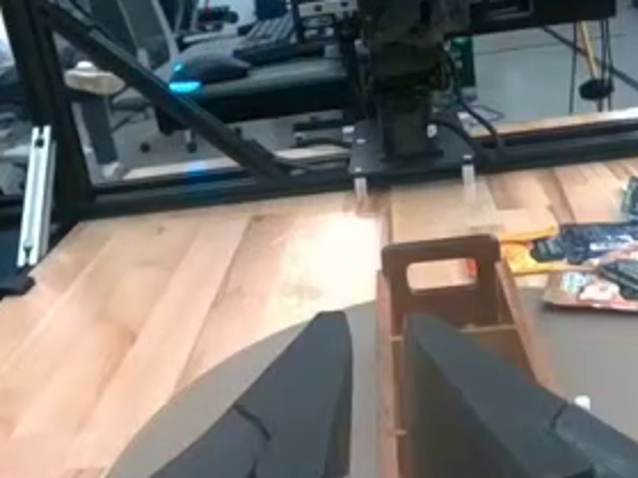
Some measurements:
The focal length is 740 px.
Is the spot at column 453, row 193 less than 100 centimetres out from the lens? Yep
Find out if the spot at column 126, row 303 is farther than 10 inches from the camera Yep
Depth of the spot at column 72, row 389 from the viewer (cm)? The spot at column 72, row 389 has a depth from the camera of 47.5 centimetres.
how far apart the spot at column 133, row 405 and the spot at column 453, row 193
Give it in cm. distance from the spot at column 133, row 405 to the spot at column 453, row 193 is roughly 37.8 centimetres
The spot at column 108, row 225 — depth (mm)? The spot at column 108, row 225 is at a depth of 768 millimetres.
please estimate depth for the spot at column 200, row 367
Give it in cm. The spot at column 200, row 367 sits 47.9 centimetres from the camera.
